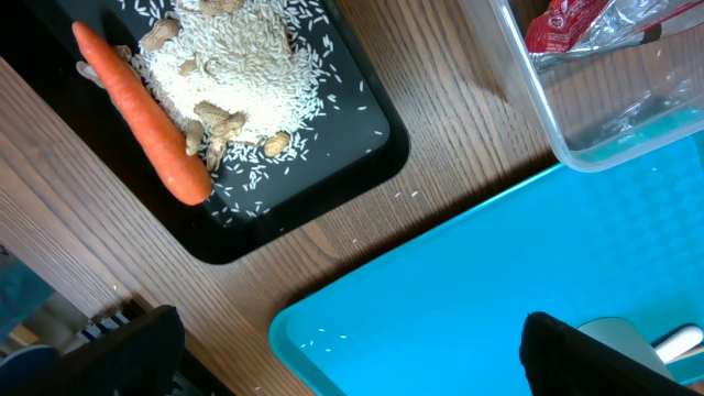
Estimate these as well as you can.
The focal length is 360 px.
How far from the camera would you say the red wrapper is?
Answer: 196 mm
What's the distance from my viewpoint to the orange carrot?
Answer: 244 mm
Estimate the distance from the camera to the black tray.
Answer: 269 mm
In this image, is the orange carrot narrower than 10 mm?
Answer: No
